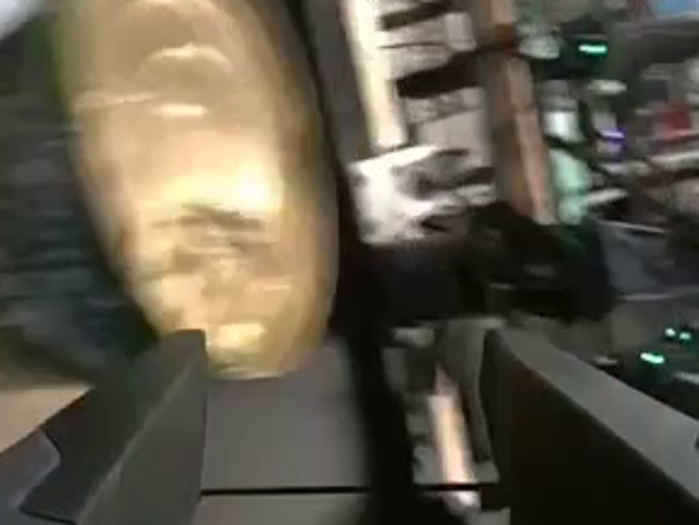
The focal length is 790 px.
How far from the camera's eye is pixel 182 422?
0.281ft

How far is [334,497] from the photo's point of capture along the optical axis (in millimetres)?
414

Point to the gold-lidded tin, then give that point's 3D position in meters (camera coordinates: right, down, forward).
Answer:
(194,153), at (-0.025, -0.018, 0.126)

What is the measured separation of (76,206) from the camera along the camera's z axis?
10.8 cm

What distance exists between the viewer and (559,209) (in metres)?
1.316

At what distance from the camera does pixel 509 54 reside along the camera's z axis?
4.318 ft

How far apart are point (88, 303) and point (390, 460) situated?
396 mm

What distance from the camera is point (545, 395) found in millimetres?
89

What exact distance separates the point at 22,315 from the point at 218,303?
33mm

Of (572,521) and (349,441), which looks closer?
(572,521)

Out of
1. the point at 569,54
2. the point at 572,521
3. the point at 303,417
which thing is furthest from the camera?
the point at 569,54

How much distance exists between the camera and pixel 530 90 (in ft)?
4.369

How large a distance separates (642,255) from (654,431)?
1.285 ft

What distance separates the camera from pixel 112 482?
0.210 ft

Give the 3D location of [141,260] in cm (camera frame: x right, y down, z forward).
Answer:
(-3.0, 0.0, 11.1)

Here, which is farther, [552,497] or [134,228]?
[134,228]

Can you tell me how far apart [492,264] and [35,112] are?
0.386 metres

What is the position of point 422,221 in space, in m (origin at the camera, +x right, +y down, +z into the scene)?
(0.051, -0.030, 0.567)
